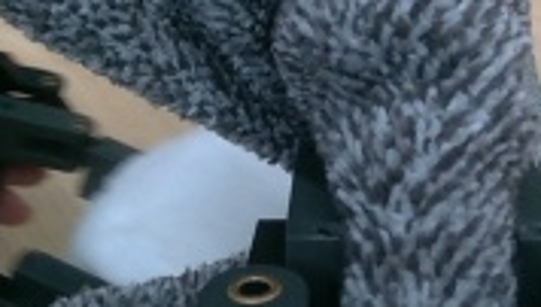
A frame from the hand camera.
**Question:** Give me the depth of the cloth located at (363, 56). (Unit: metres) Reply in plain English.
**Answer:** Looks like 0.08 metres.

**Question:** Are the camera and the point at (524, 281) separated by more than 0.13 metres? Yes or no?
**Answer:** no

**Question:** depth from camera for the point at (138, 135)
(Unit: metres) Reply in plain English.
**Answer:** Looks like 0.33 metres.

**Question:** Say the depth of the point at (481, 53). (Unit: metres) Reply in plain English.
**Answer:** Depth: 0.07 metres.

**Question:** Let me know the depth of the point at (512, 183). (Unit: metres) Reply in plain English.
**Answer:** It's about 0.08 metres away.

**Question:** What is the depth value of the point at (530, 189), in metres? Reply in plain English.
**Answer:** Close to 0.08 metres.

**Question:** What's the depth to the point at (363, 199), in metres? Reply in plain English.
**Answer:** About 0.08 metres from the camera.

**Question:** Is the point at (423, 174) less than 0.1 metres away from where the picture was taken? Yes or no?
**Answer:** yes

